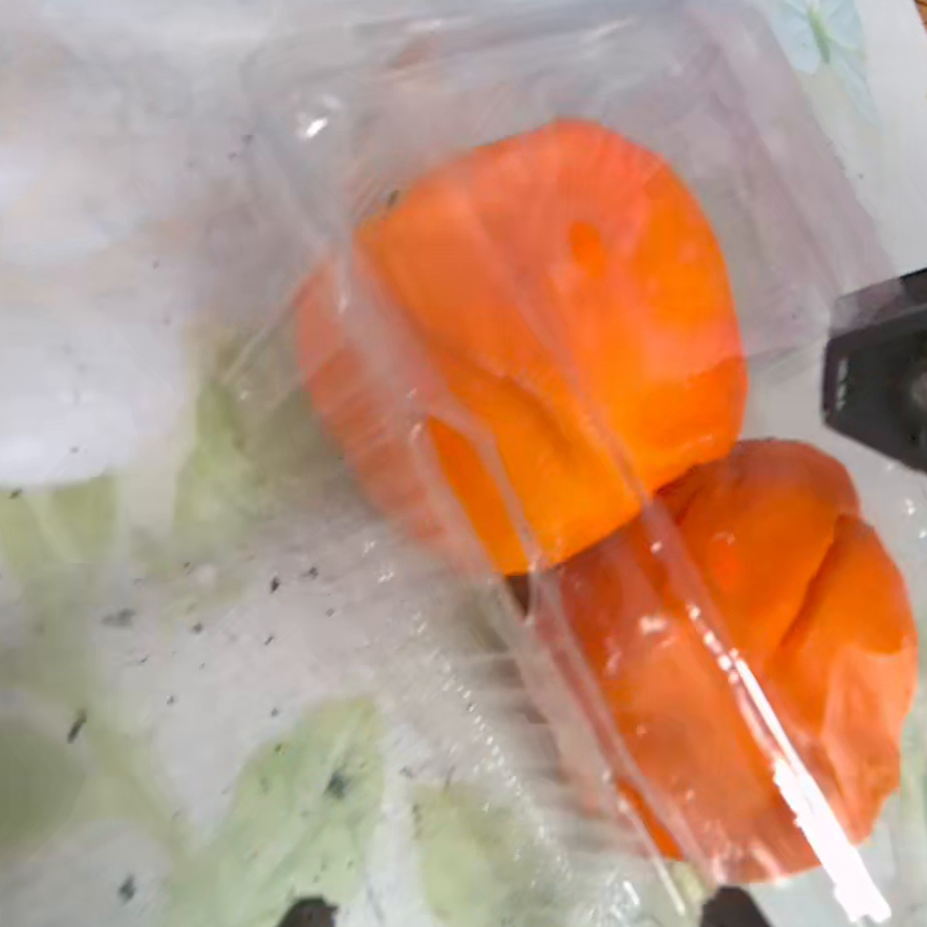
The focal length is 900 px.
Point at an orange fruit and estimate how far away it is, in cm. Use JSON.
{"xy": [544, 269], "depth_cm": 13.5}
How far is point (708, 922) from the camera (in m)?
0.091
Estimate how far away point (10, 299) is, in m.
0.139
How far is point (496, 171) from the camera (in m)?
0.139
